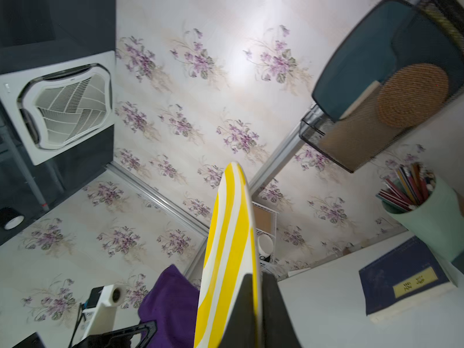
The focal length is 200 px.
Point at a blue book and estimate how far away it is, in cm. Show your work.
Pixel: (405, 278)
Edges: (365, 296), (437, 260)
Span in the image = √((437 − 365)² + (296 − 260)²) = 80 px
True span ≈ 18.0 cm
Depth = focal length × true span / span in the image = 200 × 18.0 / 80 = 45.0 cm
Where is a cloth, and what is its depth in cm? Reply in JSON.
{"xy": [169, 305], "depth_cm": 31.8}
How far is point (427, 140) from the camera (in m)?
0.437
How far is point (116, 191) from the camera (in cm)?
86.9
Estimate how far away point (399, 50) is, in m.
0.302
